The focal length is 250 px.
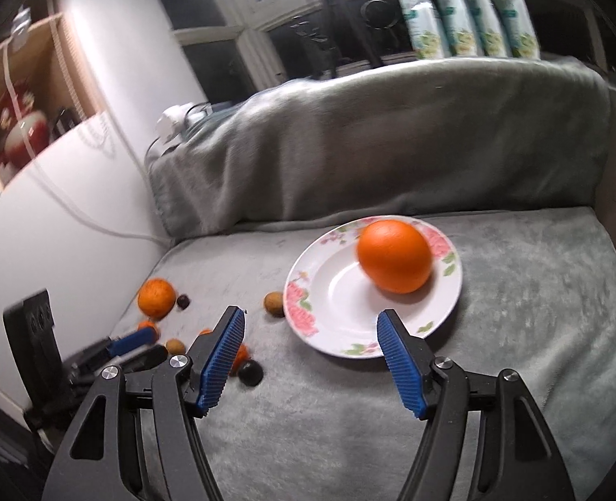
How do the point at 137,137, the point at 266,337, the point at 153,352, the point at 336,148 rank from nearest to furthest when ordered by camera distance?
the point at 153,352 < the point at 266,337 < the point at 336,148 < the point at 137,137

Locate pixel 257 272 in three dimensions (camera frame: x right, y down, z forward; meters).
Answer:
(-0.074, 0.031, 0.359)

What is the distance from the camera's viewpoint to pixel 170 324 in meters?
0.342

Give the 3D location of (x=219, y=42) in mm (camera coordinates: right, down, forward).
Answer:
(-362, -851, 708)

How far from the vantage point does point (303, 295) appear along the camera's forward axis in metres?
0.263

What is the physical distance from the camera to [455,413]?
0.047m

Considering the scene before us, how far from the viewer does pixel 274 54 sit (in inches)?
33.51

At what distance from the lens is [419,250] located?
0.662 feet

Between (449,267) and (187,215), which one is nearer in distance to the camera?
(449,267)

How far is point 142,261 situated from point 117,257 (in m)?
0.066

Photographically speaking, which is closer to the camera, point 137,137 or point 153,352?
point 153,352

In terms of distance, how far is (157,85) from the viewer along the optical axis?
1.537 ft

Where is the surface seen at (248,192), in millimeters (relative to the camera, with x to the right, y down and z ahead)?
(-96, -93, 391)

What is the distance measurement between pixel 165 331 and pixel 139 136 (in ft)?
1.494

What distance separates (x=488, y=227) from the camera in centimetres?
24.7

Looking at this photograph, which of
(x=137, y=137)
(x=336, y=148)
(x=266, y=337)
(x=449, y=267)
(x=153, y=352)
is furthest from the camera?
(x=137, y=137)

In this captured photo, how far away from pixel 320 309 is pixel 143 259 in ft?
1.525

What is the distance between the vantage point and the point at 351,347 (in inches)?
7.56

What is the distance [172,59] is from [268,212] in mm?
593

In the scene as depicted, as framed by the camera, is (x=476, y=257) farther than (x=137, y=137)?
No

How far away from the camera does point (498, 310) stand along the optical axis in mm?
177

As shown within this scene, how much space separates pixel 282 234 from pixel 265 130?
0.167 m

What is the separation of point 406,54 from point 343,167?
0.845 metres
